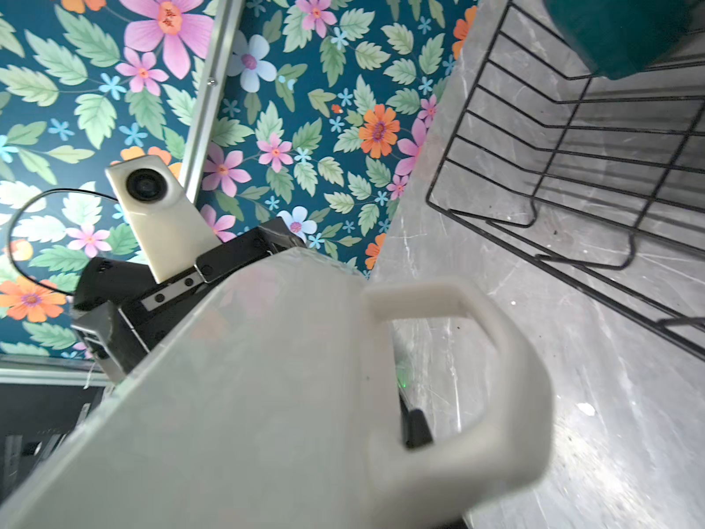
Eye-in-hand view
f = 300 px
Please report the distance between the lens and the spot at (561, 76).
Approximately 12.9 inches.
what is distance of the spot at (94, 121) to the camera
Approximately 21.4 inches.
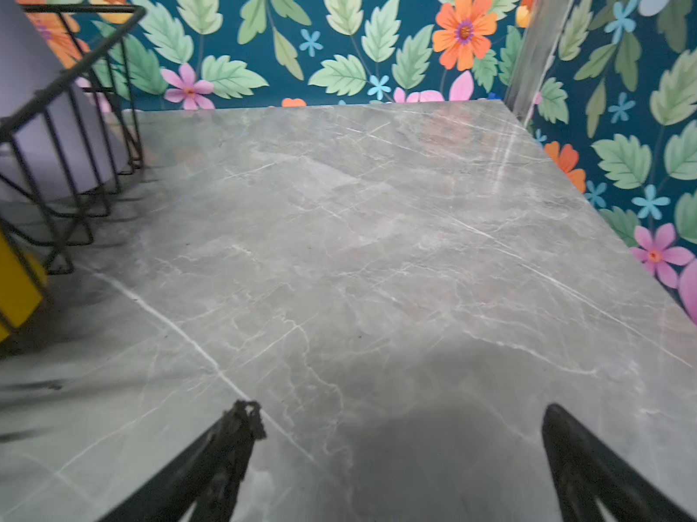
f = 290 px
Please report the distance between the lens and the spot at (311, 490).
Approximately 5.9 inches.
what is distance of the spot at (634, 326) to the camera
Approximately 7.0 inches.
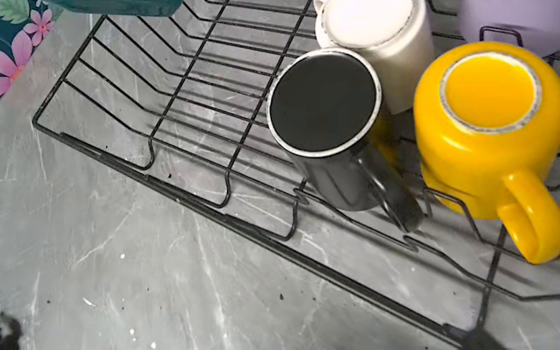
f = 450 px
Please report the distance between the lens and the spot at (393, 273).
Approximately 14.9 inches.
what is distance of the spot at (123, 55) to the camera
Approximately 23.0 inches.
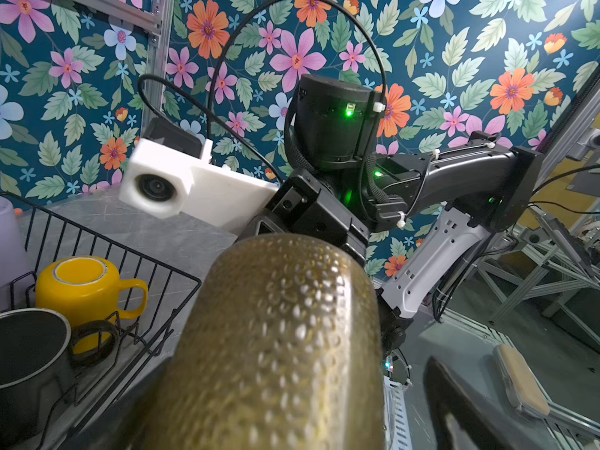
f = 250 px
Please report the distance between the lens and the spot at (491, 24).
Approximately 21.4 inches.
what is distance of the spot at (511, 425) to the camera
Approximately 2.4 inches.
